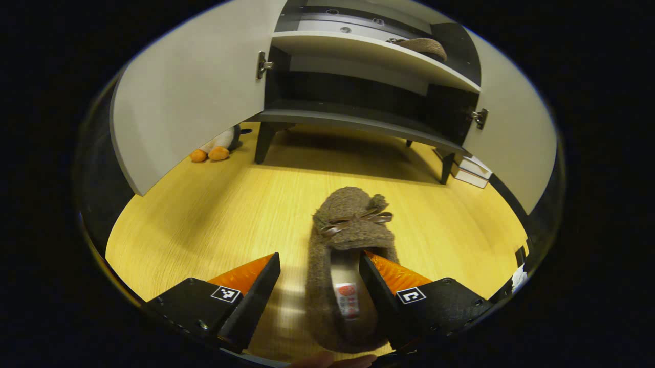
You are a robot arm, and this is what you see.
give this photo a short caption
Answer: gripper reaching for a fuzzy slipper
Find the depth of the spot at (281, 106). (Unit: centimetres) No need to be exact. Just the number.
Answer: 31
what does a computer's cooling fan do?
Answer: it moves air past the hot parts so they don't overheat.
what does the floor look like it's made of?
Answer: it looks like light-coloured wood or a wood-look laminate.
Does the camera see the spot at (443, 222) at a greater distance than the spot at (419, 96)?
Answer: nope
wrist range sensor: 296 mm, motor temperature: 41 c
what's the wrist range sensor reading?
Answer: the wrist range sensor reads 296 mm.
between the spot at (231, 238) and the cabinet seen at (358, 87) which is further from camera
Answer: cabinet seen at (358, 87)
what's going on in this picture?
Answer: a gripper is positioned around a fuzzy brown slipper on a light wood-look floor, in front of an open cabinet with dark legs.
